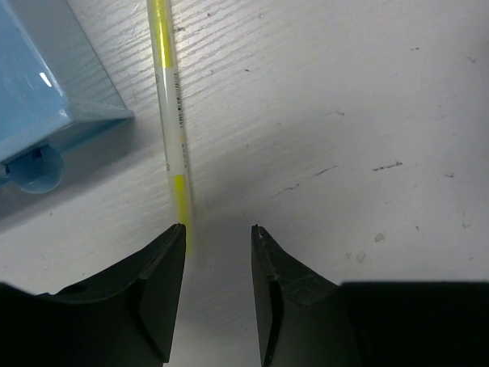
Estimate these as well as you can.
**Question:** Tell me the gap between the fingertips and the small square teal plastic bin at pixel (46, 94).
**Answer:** 3.9 inches

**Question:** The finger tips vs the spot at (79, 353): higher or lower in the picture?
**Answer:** higher

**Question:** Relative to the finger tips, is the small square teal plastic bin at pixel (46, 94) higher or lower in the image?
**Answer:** higher

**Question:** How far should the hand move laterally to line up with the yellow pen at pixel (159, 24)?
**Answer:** 1.0 inches left

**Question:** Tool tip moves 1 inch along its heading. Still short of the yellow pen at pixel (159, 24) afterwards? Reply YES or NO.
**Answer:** YES

